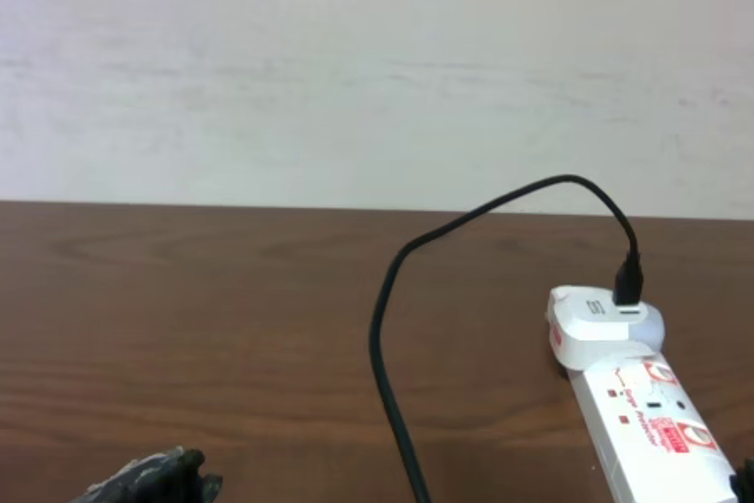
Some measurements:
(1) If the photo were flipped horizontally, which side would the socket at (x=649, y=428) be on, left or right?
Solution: left
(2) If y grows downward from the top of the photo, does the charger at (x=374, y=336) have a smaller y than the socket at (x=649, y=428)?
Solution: yes
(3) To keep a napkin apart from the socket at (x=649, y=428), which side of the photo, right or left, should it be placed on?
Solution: left
